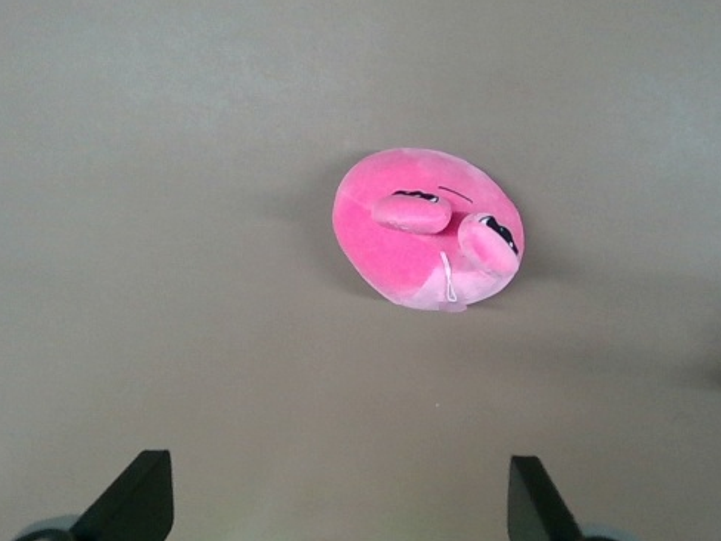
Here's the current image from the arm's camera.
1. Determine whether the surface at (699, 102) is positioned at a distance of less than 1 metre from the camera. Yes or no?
yes
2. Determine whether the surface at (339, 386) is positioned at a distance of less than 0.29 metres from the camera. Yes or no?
no
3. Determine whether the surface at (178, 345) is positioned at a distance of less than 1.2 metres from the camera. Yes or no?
yes
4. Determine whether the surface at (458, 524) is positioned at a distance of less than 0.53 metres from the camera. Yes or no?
no
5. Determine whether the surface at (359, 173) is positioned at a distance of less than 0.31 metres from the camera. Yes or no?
no
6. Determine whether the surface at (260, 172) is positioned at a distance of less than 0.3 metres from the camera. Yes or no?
no
